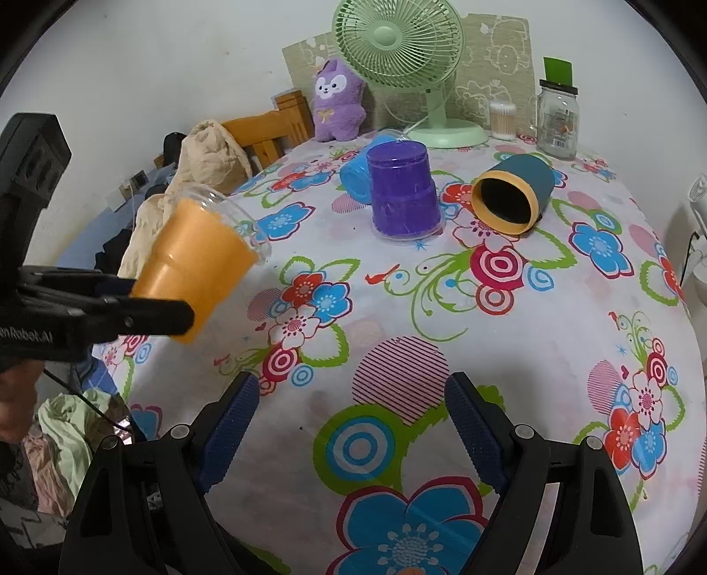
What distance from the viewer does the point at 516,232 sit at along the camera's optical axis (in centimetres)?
21.4

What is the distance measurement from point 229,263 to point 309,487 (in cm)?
13.2

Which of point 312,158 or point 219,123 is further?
point 219,123

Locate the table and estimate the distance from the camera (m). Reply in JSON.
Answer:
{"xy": [553, 354], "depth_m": 0.139}

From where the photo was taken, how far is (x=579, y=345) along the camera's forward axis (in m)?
0.135

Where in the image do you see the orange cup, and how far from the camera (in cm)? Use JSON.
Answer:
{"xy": [195, 261], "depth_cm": 12.6}

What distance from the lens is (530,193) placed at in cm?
17.8

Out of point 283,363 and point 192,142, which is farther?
point 192,142

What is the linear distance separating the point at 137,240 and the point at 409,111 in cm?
69.9

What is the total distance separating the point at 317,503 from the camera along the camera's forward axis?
118 millimetres

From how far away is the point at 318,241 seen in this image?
0.276 meters

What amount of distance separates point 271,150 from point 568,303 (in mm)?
844

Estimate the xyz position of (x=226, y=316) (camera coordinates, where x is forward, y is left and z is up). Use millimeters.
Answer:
(234, 115, -12)

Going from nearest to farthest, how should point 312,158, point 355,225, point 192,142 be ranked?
point 355,225 < point 312,158 < point 192,142

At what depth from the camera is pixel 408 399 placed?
14.9cm

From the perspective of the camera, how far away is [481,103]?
0.417 meters

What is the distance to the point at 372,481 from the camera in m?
0.122

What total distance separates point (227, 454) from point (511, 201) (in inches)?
12.24

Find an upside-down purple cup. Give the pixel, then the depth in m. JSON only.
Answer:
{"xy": [402, 195], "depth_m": 0.210}

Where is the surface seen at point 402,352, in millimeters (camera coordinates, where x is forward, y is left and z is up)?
(171, -33, -32)

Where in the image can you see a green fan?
(407,67)

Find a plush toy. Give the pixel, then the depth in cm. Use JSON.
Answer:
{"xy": [338, 102], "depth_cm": 47.5}

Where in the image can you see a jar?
(558, 120)
